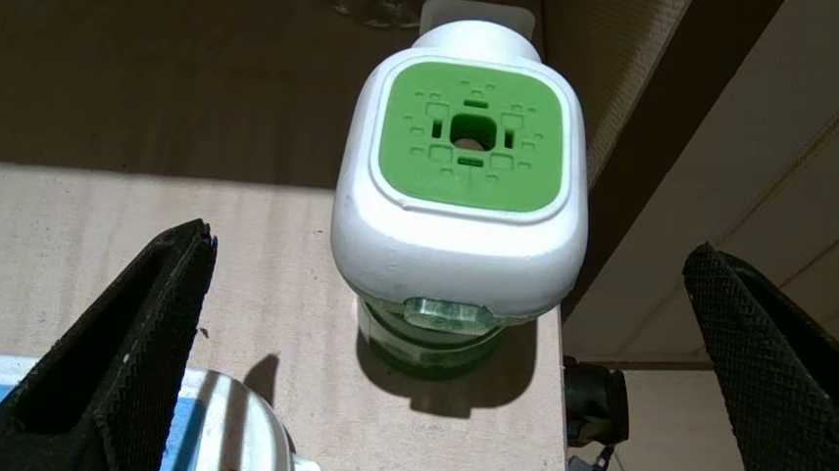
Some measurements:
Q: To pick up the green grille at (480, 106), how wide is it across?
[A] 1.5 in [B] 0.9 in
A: A
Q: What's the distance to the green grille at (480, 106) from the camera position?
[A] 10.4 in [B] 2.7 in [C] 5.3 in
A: C
